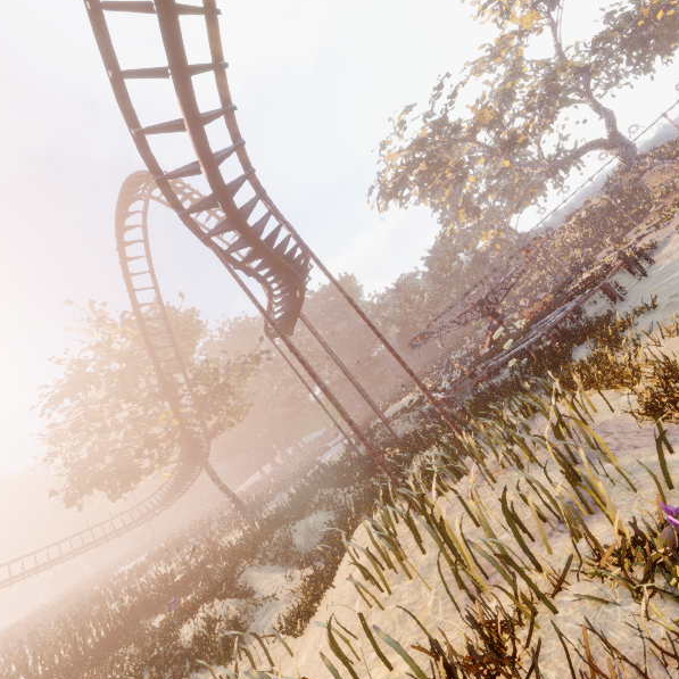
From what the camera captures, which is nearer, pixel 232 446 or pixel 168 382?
pixel 168 382

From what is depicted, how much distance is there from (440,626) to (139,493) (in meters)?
91.6

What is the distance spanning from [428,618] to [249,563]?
1161cm

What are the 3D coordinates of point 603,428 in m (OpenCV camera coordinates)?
(5.25, 1.77, 7.26)

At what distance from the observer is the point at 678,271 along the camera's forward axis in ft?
41.9

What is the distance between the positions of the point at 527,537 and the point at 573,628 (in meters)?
2.47

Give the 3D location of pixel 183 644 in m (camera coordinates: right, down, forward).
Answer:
(-4.42, 8.63, 10.08)

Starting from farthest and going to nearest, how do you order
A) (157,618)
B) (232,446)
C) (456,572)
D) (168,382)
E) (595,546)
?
(232,446)
(168,382)
(157,618)
(456,572)
(595,546)

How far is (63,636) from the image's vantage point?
773 inches

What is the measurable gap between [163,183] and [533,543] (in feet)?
33.4

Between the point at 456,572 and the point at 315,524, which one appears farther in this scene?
the point at 315,524

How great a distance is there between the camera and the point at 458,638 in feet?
13.0

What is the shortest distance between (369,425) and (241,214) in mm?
28610

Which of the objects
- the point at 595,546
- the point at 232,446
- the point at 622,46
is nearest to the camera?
the point at 595,546

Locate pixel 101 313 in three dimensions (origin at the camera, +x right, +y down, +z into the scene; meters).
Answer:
(-19.97, -2.17, 30.39)

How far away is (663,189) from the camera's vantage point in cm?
3544

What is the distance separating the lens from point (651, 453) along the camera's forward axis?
5.31 meters

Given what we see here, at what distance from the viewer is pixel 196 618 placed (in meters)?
11.4

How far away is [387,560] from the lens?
6.62 m

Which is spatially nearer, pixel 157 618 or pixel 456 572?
pixel 456 572

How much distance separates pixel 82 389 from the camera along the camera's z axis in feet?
82.0

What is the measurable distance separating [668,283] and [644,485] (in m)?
11.0

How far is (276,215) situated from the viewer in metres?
10.7
